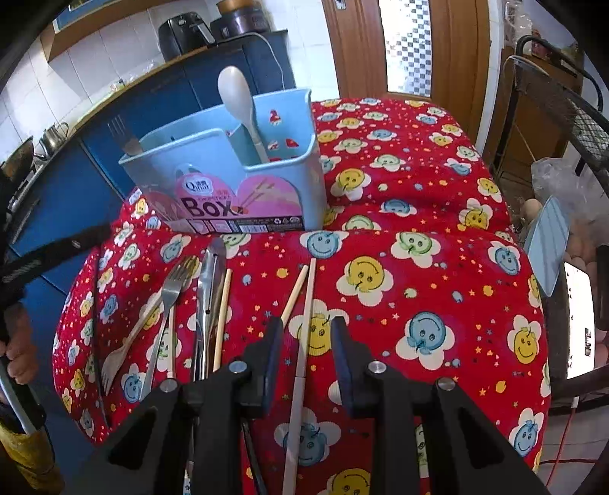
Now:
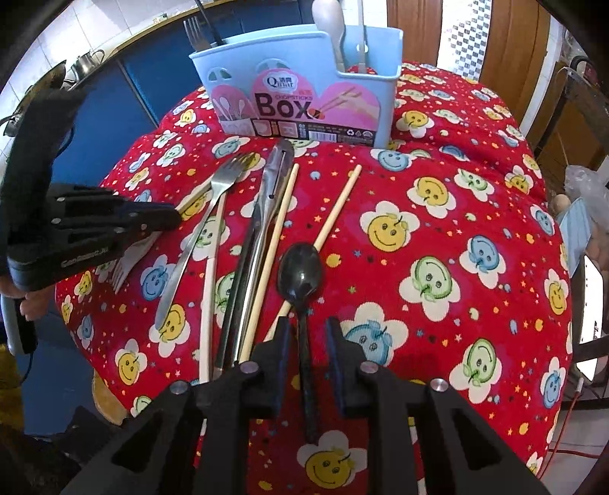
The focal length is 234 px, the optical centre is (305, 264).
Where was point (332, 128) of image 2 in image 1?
[259, 220]
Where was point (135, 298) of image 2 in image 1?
[120, 400]
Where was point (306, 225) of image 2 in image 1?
[242, 337]
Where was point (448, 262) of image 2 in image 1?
[382, 355]
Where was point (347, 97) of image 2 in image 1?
[262, 189]
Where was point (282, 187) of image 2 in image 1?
[217, 298]
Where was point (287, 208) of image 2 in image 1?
[225, 319]
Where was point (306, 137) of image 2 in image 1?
[239, 231]
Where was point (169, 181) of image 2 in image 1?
[129, 287]
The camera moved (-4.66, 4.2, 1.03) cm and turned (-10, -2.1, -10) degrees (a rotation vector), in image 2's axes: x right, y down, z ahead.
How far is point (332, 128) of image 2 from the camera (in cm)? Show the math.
Same point in image 1: (259, 220)
Lens distortion: too large to triangulate
Estimated depth ≈ 18.1 cm
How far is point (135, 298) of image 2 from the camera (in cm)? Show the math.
Same point in image 1: (120, 400)
Lens distortion: too large to triangulate
Estimated depth ≈ 15.4 cm
